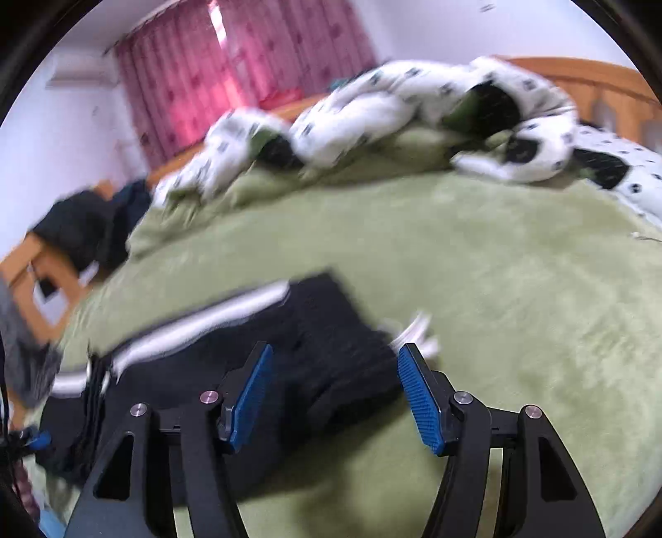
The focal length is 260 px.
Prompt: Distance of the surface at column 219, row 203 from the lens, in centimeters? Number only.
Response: 69.5

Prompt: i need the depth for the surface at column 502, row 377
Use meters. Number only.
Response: 0.155

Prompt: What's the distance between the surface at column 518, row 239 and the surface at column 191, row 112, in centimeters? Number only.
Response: 260.5

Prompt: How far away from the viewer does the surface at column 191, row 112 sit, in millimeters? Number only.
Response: 1690

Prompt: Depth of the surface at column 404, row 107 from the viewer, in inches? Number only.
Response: 18.2

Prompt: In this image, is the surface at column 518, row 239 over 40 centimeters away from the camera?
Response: No

